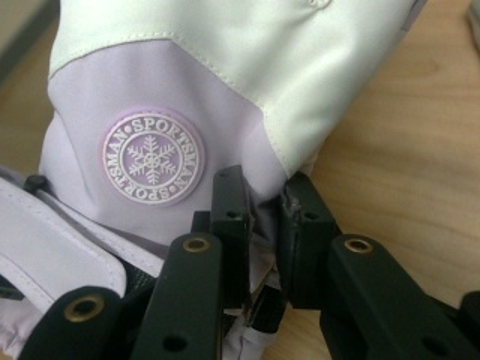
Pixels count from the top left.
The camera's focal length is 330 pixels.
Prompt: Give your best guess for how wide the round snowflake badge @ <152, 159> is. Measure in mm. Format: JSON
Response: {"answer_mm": 27}

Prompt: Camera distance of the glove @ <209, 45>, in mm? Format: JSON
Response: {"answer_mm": 81}

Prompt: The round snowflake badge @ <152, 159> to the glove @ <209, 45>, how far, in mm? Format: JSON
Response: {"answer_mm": 33}

